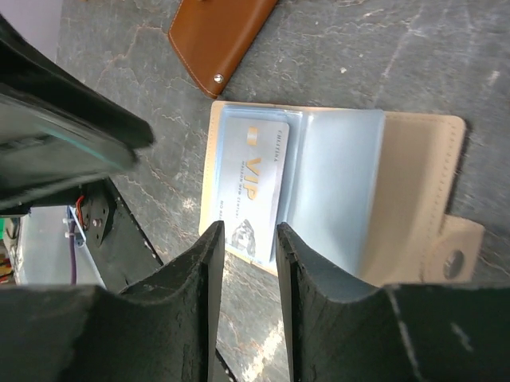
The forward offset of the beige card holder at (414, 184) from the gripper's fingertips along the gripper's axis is 0.8 centimetres.
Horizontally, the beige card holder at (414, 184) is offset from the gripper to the right.
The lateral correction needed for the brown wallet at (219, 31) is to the left.
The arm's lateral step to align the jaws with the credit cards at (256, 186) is 0.4 centimetres right.
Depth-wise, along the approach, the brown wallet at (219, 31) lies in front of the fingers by 13.4 centimetres.
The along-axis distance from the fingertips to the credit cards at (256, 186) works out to 4.5 centimetres.
